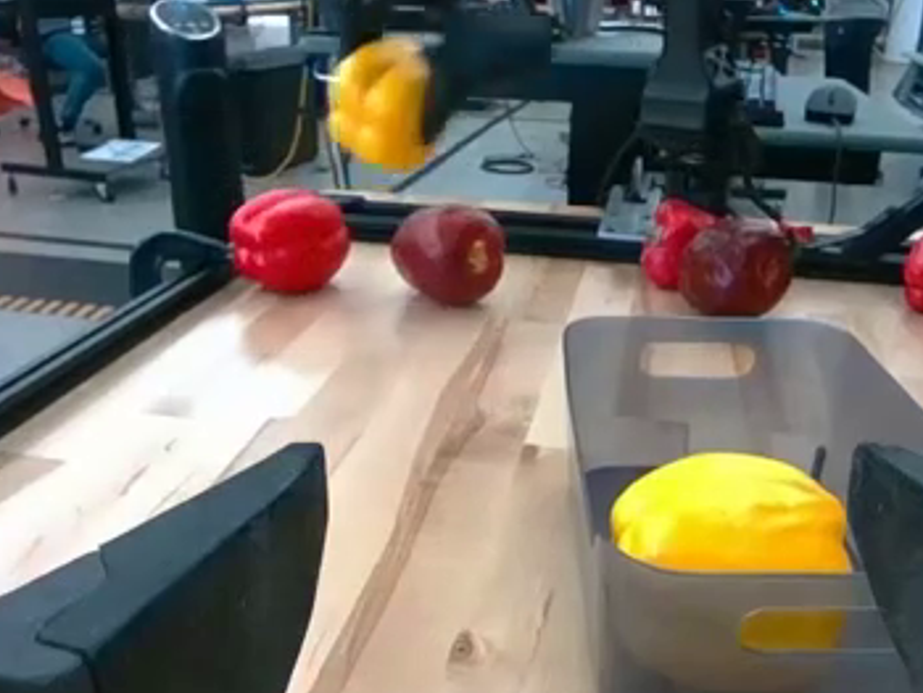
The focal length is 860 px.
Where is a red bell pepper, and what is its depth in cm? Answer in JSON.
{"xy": [288, 233], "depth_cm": 63.8}
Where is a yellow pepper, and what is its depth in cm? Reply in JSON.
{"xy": [383, 72], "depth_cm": 50.0}
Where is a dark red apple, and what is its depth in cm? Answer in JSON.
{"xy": [446, 241], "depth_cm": 63.1}
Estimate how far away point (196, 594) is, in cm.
7.2
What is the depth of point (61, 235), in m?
3.565
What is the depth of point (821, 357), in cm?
41.5
